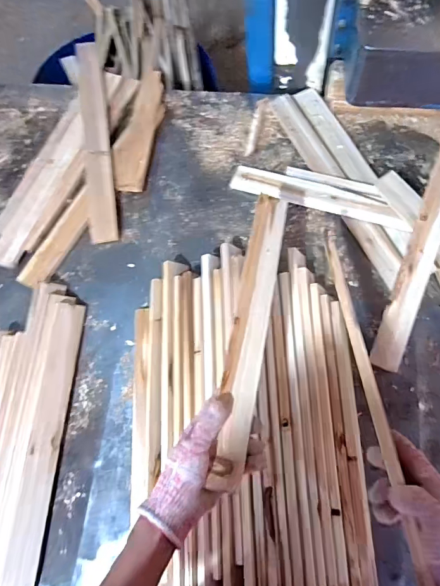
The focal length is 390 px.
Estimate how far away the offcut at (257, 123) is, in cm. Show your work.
Edge pixels: (264, 97), (246, 156)
Real span ≈ 13.8 cm
Span in pixels = √((264 - 246)² + (156 - 97)²) = 62 px
Depth = focal length × real span / span in pixels = 390 × 13.8 / 62 = 86.8 cm
